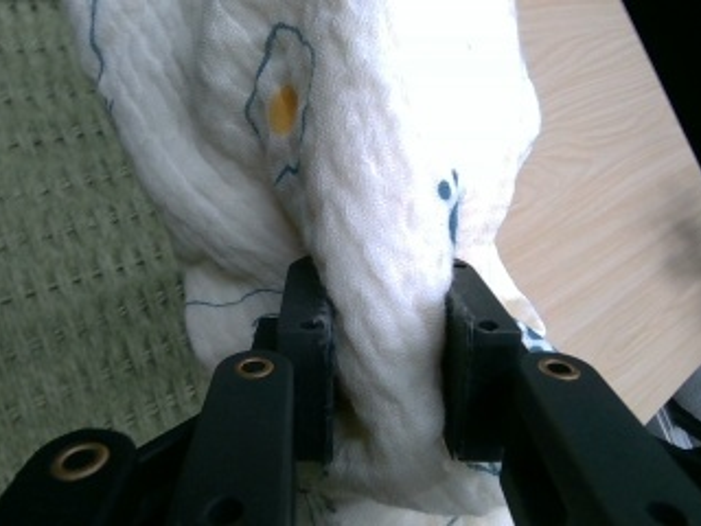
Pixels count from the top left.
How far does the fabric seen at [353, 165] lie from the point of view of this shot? 8 cm.
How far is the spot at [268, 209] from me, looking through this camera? 11 cm.
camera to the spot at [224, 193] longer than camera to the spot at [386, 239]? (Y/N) Y.
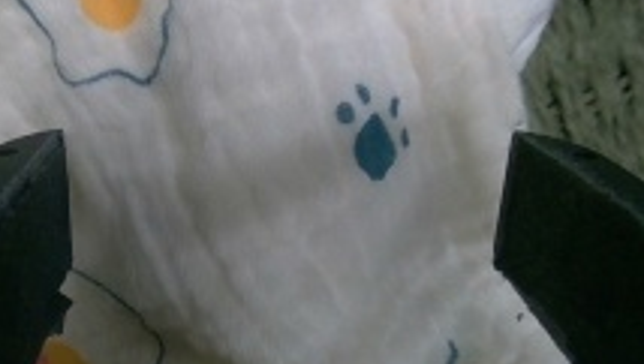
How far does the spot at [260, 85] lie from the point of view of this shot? 10 cm.
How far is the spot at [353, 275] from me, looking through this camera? 10 cm.
